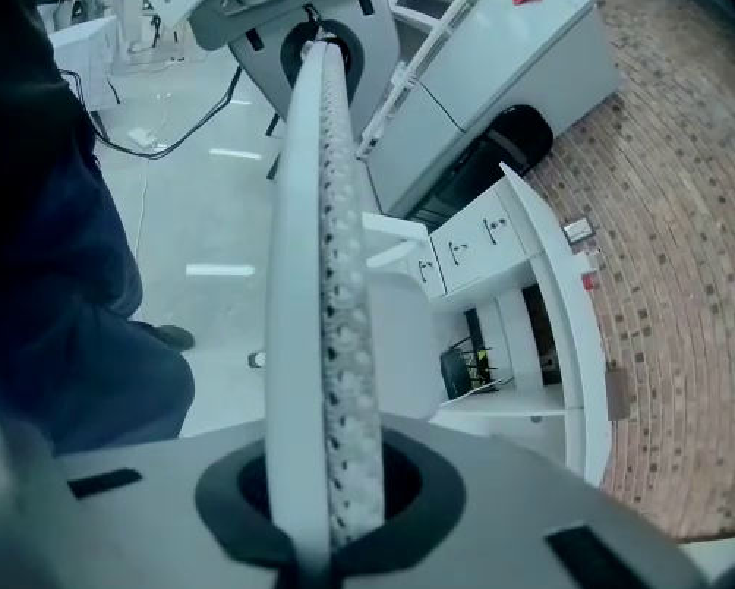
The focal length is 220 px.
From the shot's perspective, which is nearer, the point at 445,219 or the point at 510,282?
the point at 510,282

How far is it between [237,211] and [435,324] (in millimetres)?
1198

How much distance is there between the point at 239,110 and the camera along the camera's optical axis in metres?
1.099

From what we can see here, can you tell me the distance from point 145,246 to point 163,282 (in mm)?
189

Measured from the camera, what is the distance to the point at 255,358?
695 mm

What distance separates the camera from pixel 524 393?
2.935ft

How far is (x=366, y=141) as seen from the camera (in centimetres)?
135.8

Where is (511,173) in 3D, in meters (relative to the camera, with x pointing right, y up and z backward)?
(0.547, 0.445, -0.710)

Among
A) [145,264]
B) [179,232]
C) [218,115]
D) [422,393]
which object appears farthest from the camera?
[218,115]

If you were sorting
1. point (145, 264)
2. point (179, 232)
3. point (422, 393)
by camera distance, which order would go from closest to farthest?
point (422, 393), point (145, 264), point (179, 232)

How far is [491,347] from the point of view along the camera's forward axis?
1.234m

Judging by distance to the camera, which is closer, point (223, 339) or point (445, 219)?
point (223, 339)

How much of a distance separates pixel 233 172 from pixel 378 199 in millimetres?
862

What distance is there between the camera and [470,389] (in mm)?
1163

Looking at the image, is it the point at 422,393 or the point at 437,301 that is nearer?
the point at 422,393

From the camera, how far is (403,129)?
3.589 ft

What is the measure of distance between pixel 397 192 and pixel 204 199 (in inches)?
39.49

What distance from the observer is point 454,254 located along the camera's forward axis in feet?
3.095

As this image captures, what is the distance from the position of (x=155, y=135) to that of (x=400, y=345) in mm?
1637

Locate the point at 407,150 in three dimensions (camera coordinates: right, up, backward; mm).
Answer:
(236, 781, -1090)

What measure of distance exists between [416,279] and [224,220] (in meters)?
0.962

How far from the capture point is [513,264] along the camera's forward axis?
2.379ft

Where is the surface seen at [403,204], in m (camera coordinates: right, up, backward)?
(0.214, 0.518, -1.235)
